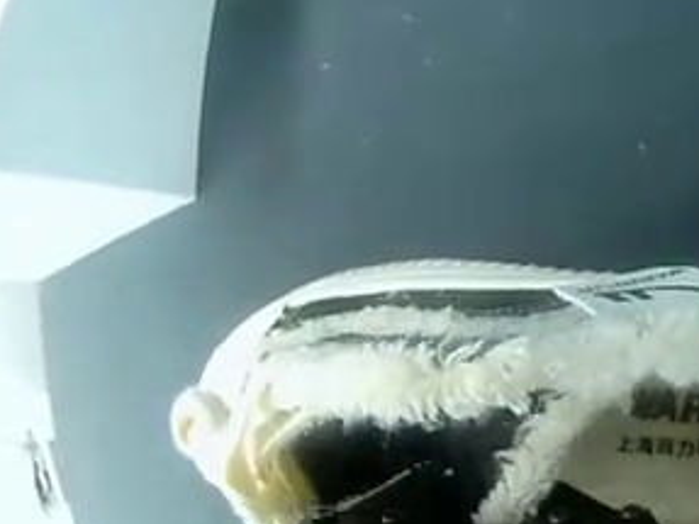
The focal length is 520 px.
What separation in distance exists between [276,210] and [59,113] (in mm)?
128

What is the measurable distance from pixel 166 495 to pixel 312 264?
0.215 meters

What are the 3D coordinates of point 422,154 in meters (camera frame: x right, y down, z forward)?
(0.027, -0.040, 0.190)

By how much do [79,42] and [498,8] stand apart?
213 mm

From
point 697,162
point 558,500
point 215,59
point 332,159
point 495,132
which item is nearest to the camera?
point 558,500

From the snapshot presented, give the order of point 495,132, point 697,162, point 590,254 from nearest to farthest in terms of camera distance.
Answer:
point 697,162, point 590,254, point 495,132

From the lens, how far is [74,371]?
1.429ft

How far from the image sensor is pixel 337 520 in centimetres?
8.6

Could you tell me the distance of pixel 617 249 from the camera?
140 millimetres

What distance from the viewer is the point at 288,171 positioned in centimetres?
23.9

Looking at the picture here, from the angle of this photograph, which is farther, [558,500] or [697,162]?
[697,162]

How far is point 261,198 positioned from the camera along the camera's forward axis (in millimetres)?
251

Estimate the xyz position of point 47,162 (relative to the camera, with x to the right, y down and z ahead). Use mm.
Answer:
(-153, -49, 221)

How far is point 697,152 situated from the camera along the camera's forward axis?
0.409ft

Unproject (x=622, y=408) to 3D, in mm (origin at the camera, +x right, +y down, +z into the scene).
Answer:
(69, 38, 116)

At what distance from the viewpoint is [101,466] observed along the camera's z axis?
401 millimetres

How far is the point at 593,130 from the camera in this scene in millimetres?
147

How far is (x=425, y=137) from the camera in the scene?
0.190 meters

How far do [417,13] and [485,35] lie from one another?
0.037m

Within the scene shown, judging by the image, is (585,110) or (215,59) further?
(215,59)

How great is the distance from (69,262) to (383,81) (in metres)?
0.372

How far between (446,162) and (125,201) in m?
0.191

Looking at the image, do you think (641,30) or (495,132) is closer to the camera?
(641,30)
